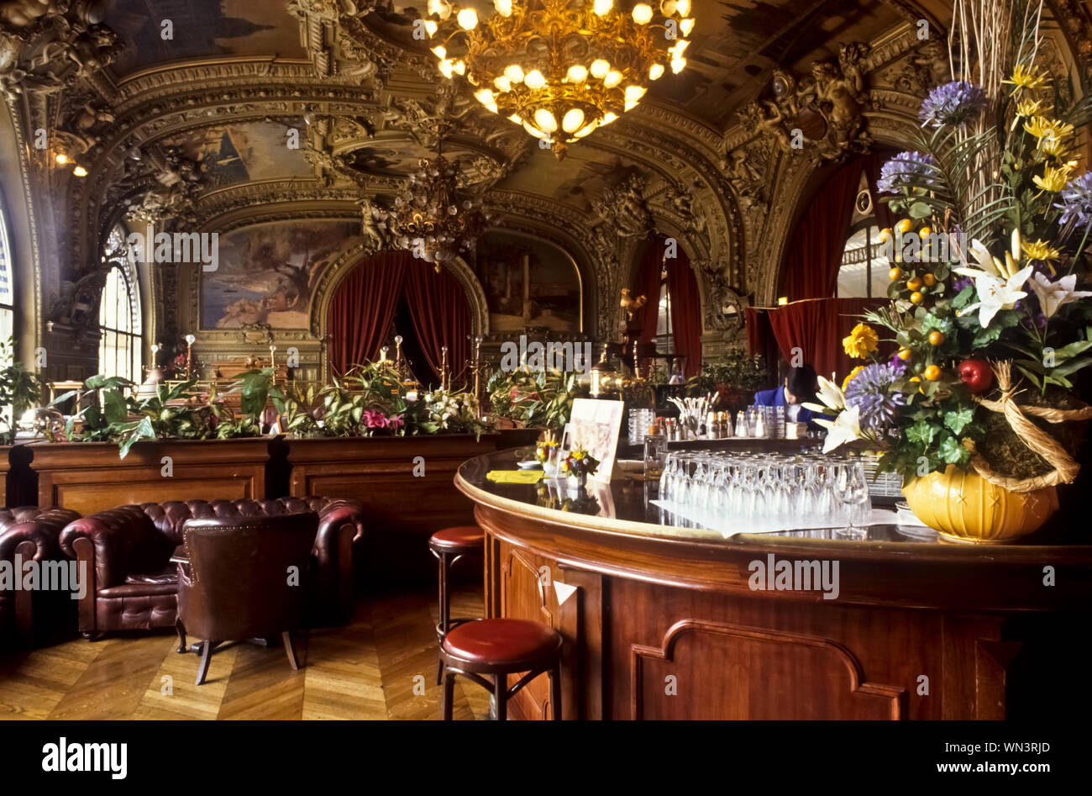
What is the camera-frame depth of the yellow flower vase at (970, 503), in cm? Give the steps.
Edge pixels: (901, 489), (1046, 520)
Physical size across the line of sight ≈ 32.6 cm
Size in the image = √((1046 − 901)² + (520 − 489)²) = 148 px
Focal length ≈ 670 px
Depth = focal length × physical size ÷ size in the image = 670 × 32.6 ÷ 148 = 147.6 cm
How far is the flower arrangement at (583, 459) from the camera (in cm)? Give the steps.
Edge pixels: (561, 461), (599, 461)
Physical size across the line of sight ≈ 14.1 cm
Size in the image = 599 − 561 = 38 px
Depth = focal length × physical size ÷ size in the image = 670 × 14.1 ÷ 38 = 248.6 cm
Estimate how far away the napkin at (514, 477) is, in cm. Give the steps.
Edge pixels: (486, 477), (543, 477)
Physical size across the line of sight ≈ 23.8 cm
Size in the image = 543 − 486 = 57 px
Depth = focal length × physical size ÷ size in the image = 670 × 23.8 ÷ 57 = 279.8 cm
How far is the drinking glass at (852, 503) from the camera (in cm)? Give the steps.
Edge pixels: (844, 460), (860, 537)
Physical size across the line of sight ≈ 21.2 cm
Size in the image = √((860 − 844)² + (537 − 460)²) = 79 px
Depth = focal length × physical size ÷ size in the image = 670 × 21.2 ÷ 79 = 179.8 cm
